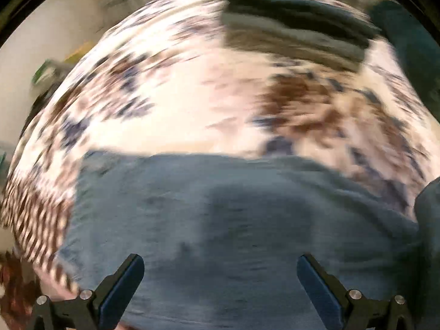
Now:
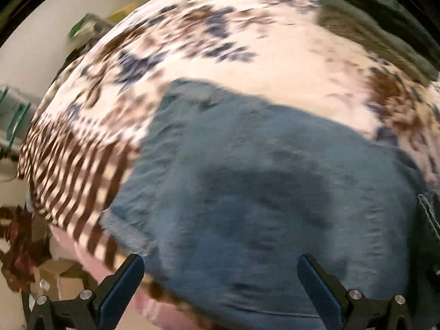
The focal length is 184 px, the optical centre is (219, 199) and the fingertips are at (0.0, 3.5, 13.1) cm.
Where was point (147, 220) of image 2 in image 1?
[79, 256]
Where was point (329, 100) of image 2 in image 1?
[208, 132]
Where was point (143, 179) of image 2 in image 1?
[75, 229]
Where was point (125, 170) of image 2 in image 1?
[69, 222]
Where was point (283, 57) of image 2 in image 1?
[175, 100]
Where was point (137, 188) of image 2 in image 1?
[71, 236]
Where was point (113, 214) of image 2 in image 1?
[62, 255]
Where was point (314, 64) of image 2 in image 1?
[203, 97]
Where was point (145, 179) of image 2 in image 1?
[76, 229]
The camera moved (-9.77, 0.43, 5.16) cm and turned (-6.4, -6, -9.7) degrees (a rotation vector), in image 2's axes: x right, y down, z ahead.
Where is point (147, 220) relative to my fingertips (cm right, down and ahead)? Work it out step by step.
In image 1: (79, 256)
Lens distortion: too large to triangulate
Depth ≈ 13.1 cm
Right of the camera ≈ -5.4 cm
Down from the camera ≈ 1.6 cm
Offset = (right, down, depth) - fingertips = (-5.4, 1.6, 13.1) - (0.0, 3.5, 13.1) = (-5.4, -1.9, 0.0) cm
Between the fingers? no
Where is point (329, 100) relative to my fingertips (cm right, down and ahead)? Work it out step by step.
In image 1: (208, 132)
Lens distortion: too large to triangulate
Depth ≈ 16.0 cm
Right of the camera ≈ 12.6 cm
Down from the camera ≈ -11.3 cm
Offset = (right, down, depth) - fingertips = (12.6, -11.3, 16.0) - (0.0, 3.5, 13.1) = (12.6, -14.8, 2.9) cm
Between the fingers? no
